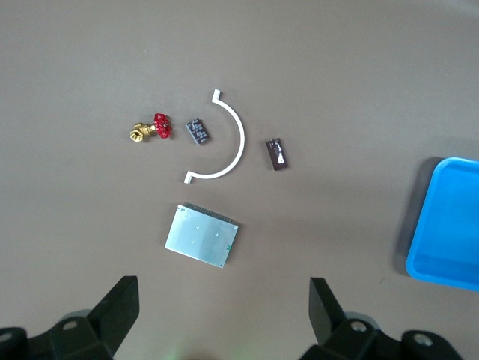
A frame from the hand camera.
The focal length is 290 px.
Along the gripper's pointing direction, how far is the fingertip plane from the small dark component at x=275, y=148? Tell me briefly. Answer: Approx. 42.8 cm.
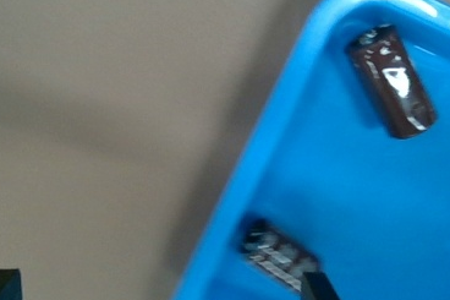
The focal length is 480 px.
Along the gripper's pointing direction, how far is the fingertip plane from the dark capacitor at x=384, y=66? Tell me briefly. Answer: Approx. 9.7 cm.
